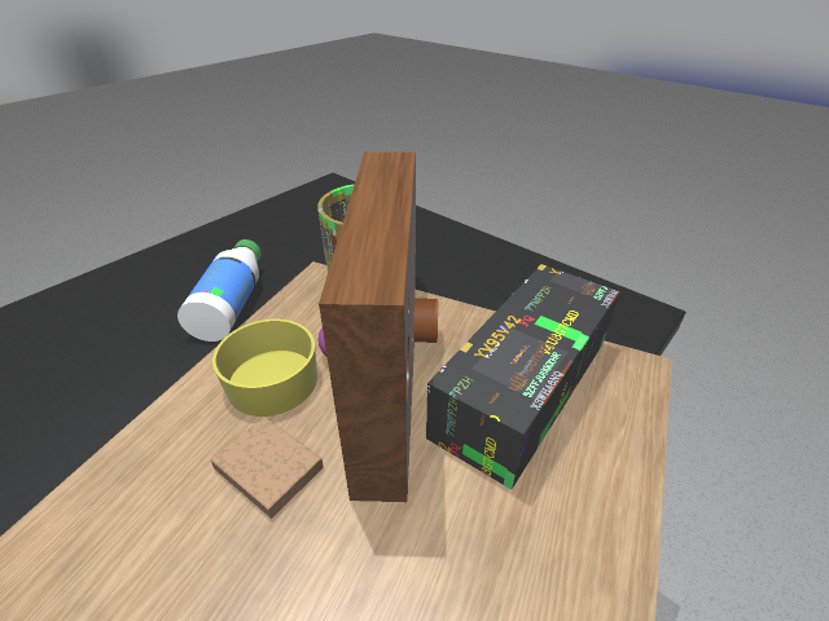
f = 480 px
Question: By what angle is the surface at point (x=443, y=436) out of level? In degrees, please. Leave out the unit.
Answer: 90

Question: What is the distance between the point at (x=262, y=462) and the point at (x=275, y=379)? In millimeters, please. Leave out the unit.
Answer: 96

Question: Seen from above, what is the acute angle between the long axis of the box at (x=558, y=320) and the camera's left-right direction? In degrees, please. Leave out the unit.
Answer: 54

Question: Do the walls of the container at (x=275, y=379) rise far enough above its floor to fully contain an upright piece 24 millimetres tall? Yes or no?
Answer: Yes

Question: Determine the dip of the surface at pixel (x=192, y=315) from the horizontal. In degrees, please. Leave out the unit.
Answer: 90

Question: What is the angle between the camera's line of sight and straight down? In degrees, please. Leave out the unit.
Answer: 51

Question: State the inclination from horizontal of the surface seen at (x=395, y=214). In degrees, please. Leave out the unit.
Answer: 0

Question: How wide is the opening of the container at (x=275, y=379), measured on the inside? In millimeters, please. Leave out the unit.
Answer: 81

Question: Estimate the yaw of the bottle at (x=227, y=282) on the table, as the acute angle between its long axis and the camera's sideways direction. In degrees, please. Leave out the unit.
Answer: 87

